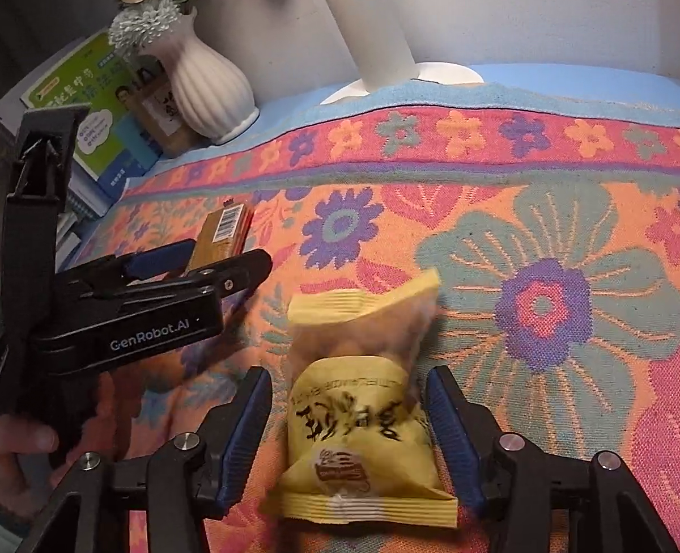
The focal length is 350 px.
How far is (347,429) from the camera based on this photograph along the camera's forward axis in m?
0.097

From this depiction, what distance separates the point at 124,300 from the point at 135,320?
0.71 inches

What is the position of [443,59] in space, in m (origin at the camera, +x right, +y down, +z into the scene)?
(0.102, -0.215, 0.284)

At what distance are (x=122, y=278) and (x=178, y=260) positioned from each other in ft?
0.151

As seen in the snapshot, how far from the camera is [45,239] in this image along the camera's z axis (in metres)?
0.095

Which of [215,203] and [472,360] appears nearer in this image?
[472,360]

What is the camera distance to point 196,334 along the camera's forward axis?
0.431ft

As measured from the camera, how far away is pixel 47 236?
0.314 ft

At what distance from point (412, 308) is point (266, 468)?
8.8 centimetres

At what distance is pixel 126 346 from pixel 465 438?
119mm

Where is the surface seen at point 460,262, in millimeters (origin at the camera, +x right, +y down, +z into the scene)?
(52, -6, 145)

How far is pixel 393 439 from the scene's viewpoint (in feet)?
0.312

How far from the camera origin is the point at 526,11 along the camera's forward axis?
8.05 inches

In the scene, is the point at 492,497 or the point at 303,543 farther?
the point at 303,543

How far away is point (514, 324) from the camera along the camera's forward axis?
0.118 meters

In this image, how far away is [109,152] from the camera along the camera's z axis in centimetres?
43.9

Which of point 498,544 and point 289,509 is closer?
point 498,544

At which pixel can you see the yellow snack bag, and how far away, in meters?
[362,451], 0.092 meters
